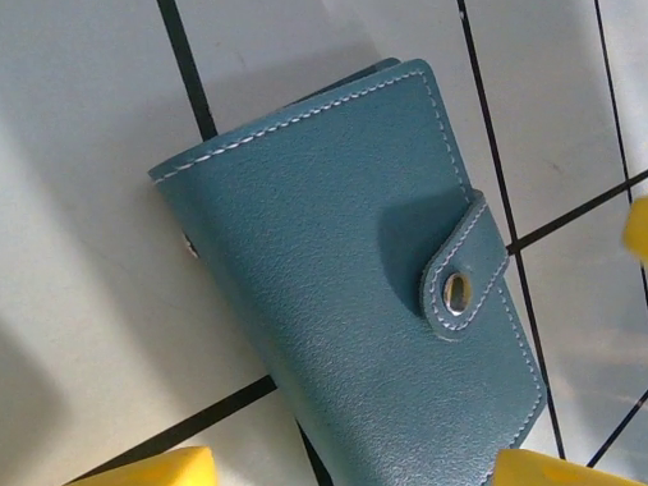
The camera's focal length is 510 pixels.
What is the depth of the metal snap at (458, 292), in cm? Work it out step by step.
Physical size: about 1.0 cm
Endpoints: (458, 273), (458, 315)
Size in the image = 315 - 273 = 42 px
Distance from the camera = focal length * physical size / size in the image = 510 * 1.0 / 42 = 12.1 cm
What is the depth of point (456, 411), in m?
0.125
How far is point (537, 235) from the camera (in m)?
0.186
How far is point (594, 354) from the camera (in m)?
0.211
